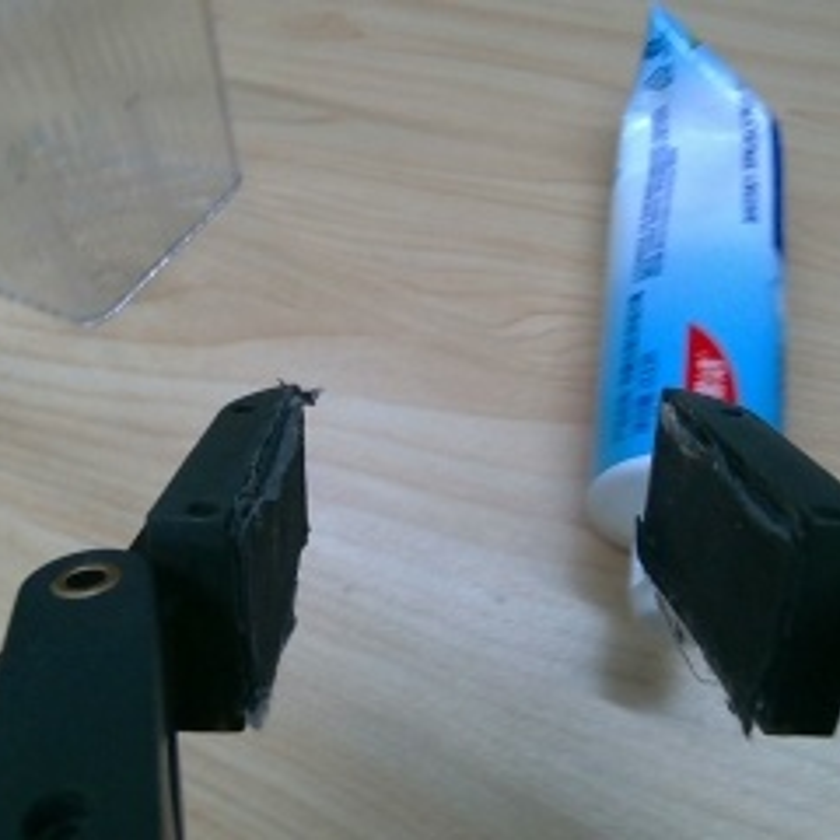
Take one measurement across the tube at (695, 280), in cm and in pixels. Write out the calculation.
Actual span ~ 4.1 cm
Edge pixels: (608, 273), (782, 287)
Span in the image = sqrt((782 - 608)**2 + (287 - 273)**2) = 175 px
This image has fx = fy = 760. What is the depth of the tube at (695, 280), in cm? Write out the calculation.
Distance = focal length * actual span / span in the image = 760 * 4.1 / 175 = 17.8 cm
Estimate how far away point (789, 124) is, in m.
0.269
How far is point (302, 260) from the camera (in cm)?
23.4
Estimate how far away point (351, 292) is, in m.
0.225
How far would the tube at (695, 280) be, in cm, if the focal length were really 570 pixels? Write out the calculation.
Distance = focal length * actual span / span in the image = 570 * 4.1 / 175 = 13.4 cm
